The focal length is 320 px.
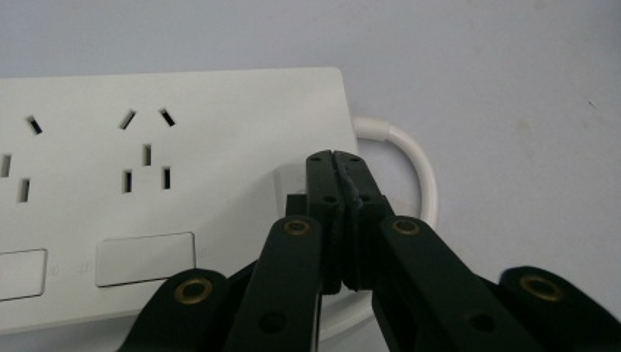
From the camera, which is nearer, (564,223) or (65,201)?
(65,201)

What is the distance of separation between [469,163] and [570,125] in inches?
2.67

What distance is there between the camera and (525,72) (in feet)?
0.573

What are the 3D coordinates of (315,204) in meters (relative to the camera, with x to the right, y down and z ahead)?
(0.001, 0.007, 0.080)

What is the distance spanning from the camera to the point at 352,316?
0.118 meters

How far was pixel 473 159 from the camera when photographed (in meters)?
0.155

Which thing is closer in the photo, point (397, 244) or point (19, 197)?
point (397, 244)

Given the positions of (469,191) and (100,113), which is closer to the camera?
(100,113)

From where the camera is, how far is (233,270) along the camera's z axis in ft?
0.341

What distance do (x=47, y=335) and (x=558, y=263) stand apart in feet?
0.693

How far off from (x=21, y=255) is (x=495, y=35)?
23.5cm

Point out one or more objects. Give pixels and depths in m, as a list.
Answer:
- rigid white plastic power strip [147, 198]: 0.107 m

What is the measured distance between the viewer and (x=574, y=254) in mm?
148

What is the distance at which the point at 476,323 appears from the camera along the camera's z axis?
0.171 feet

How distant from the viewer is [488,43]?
17.7 cm

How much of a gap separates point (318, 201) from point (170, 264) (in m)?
0.056

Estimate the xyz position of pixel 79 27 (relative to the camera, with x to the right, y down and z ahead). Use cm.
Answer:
(-10.9, -7.1, 14.9)

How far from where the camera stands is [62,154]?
0.108 m
